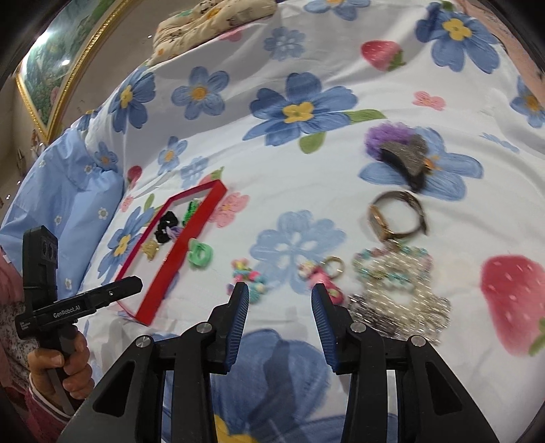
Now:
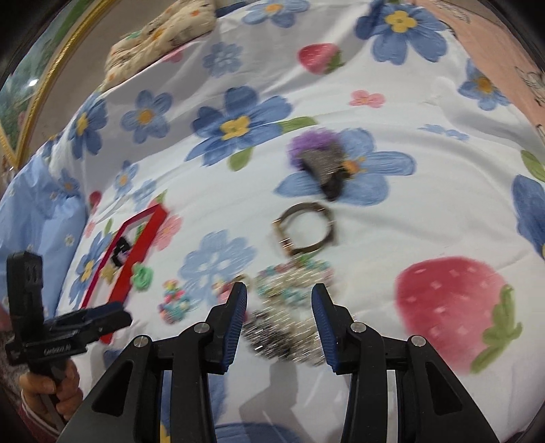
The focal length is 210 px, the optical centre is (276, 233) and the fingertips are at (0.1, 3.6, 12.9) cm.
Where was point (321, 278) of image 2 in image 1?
[422, 264]
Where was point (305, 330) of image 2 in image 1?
[409, 314]
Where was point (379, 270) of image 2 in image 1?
[465, 260]
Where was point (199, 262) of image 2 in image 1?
[277, 241]
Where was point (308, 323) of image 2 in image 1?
[412, 306]
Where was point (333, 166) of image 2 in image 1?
[419, 159]
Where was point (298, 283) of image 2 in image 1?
[400, 267]
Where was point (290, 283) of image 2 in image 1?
[391, 266]
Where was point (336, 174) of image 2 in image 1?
[423, 167]
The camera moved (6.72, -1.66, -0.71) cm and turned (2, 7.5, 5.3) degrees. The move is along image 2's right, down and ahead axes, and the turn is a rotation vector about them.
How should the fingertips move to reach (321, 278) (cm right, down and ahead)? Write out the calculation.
Same point in image 1: (422, 264)
Lens distortion: too large to triangulate
Depth ≈ 16.7 cm
Right of the camera = (x − centre x) × depth ÷ focal length = (321 − 276) × 16.7 ÷ 210 = 3.6 cm
Down from the camera = (y − centre y) × depth ÷ focal length = (278 − 233) × 16.7 ÷ 210 = 3.6 cm
From the fingertips = (right, down, depth) − fingertips = (3.6, 3.6, 16.7) − (0.1, 3.6, 12.9) = (3.5, 0.0, 3.8) cm
Would closing now pinch that exact spot? no
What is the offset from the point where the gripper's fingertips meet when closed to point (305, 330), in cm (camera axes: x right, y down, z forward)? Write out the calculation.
Same point in image 1: (409, 314)
Lens distortion: too large to triangulate
Depth ≈ 14.6 cm
Right of the camera ≈ 2.1 cm
Down from the camera ≈ 7.3 cm
From the fingertips = (right, down, depth) − fingertips = (2.1, 7.3, 14.6) − (0.1, 3.6, 12.9) = (2.0, 3.7, 1.7) cm
Would closing now pinch that exact spot? no
